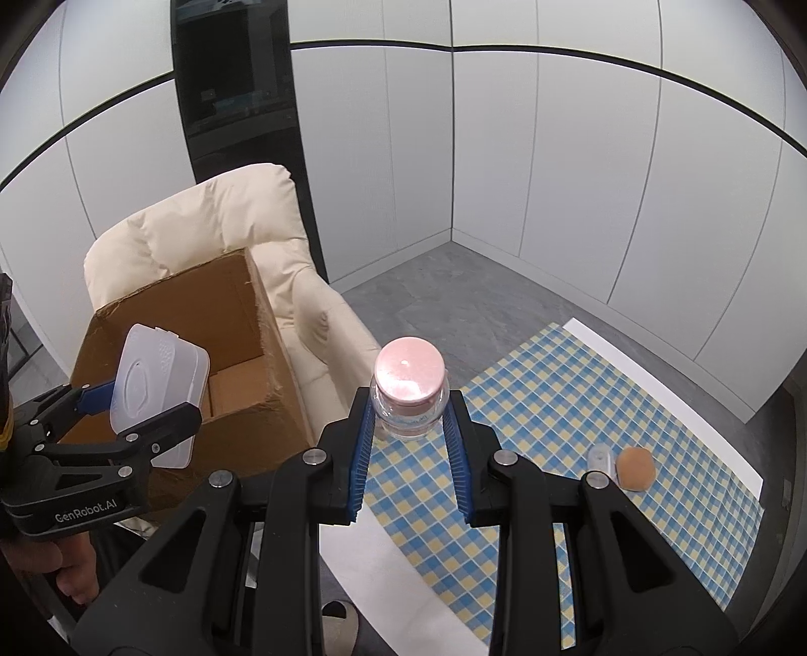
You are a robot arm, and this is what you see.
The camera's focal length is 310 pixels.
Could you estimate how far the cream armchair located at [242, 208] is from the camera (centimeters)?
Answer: approx. 52.9 centimeters
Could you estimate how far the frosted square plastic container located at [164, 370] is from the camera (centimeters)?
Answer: approx. 13.1 centimeters
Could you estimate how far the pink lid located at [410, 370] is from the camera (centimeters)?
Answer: approx. 9.2 centimeters
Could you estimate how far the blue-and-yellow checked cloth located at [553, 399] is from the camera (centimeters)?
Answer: approx. 39.8 centimeters
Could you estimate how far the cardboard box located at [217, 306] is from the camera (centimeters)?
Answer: approx. 42.5 centimeters
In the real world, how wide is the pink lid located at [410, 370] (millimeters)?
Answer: approx. 21 millimeters
